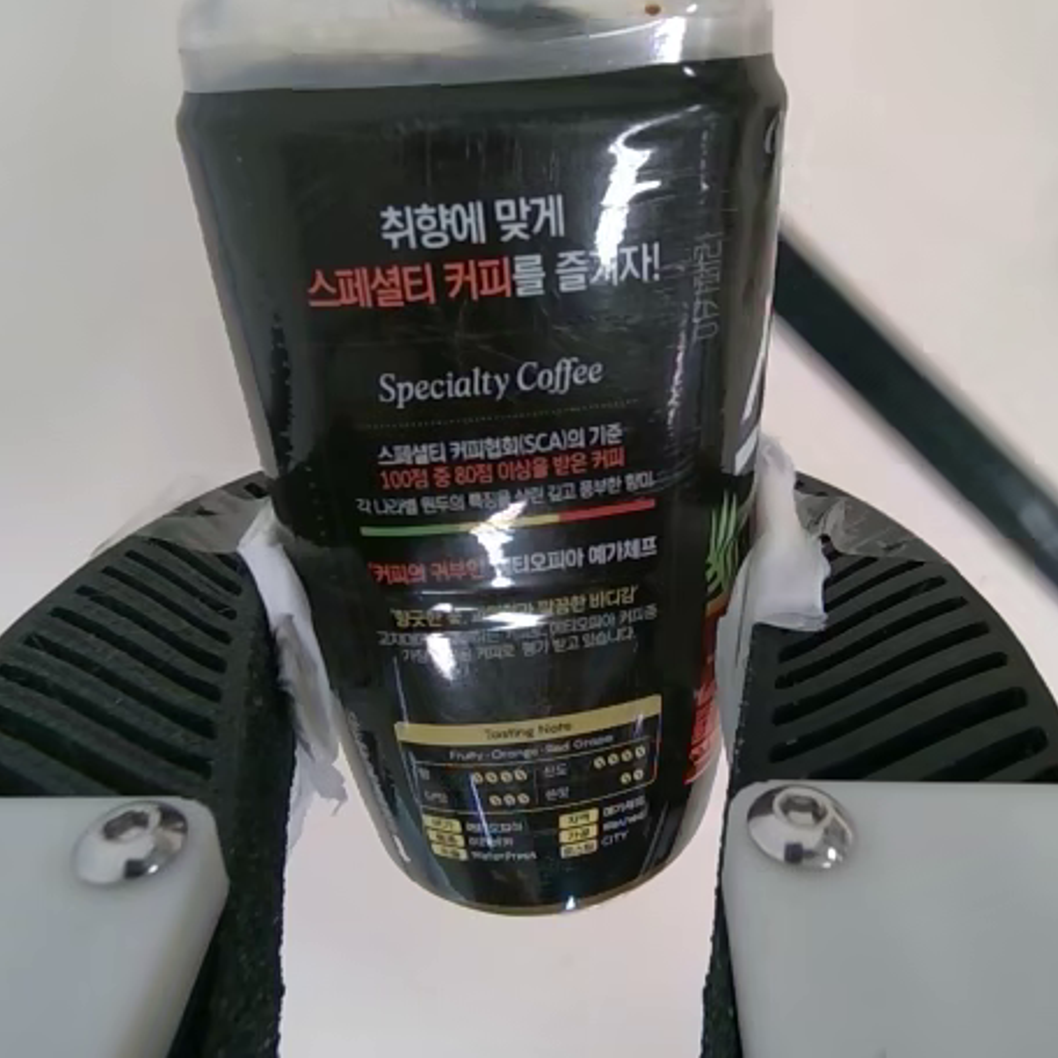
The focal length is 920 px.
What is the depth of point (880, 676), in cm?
8.6
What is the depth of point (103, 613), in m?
0.089
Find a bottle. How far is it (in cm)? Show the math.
Position in the image: (523, 479)
Endpoints: (254, 430), (757, 430)
Apparent size = 757 − 254 = 503 px
Real size ≈ 5.2 cm
Distance from the camera = focal length × real size ÷ apparent size = 920 × 5.2 ÷ 503 = 9.5 cm
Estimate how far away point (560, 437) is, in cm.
8.6
